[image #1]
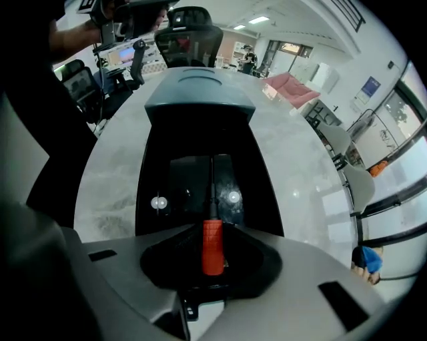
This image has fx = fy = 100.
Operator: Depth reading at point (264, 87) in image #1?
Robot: 40.1 centimeters
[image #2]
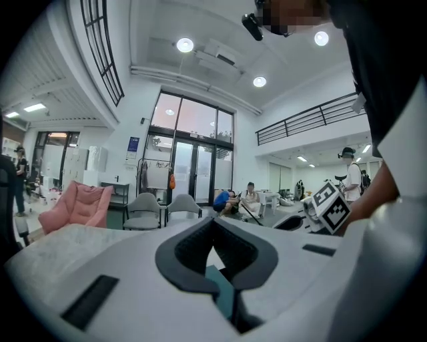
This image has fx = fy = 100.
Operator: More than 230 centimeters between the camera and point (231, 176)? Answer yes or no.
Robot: yes
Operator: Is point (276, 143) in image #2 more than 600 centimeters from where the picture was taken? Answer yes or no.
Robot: no
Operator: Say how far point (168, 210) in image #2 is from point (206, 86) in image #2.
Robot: 465.8 centimeters
